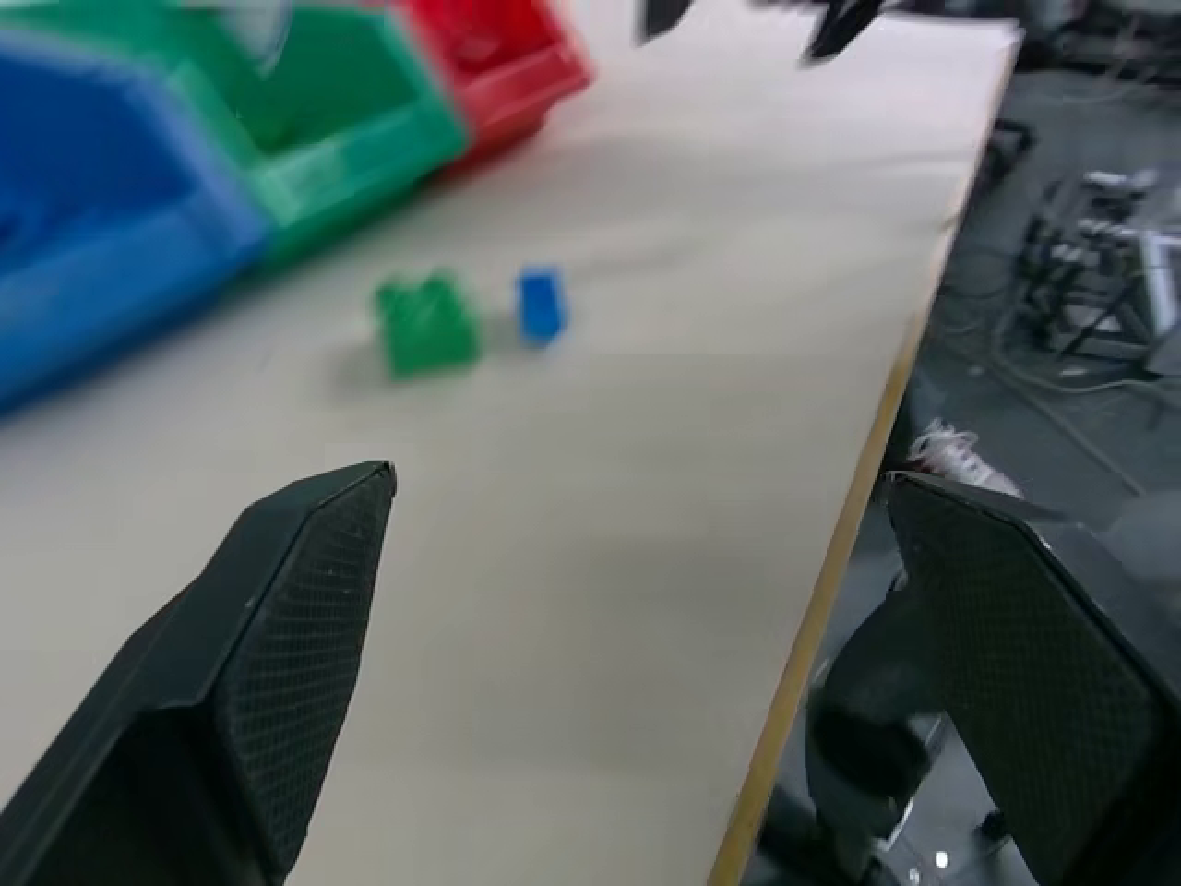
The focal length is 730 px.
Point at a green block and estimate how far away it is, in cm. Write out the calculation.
Position in the image: (429, 327)
Edges: (420, 282), (437, 367)
Span in pixels = sqrt((437 - 420)^2 + (367 - 282)^2) = 87 px
Physical span: about 3.0 cm
Depth = focal length * physical span / span in pixels = 730 * 3.0 / 87 = 25.2 cm
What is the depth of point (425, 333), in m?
0.239
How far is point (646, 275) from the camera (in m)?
0.293
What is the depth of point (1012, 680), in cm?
7.3
